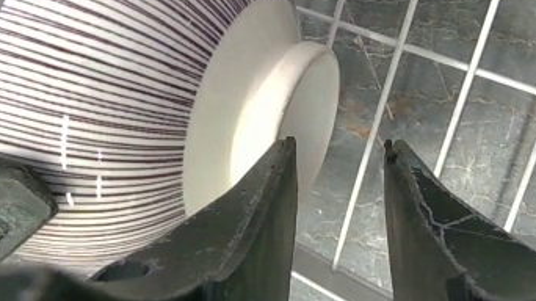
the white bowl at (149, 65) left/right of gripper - Left
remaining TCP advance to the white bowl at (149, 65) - 0.4 in
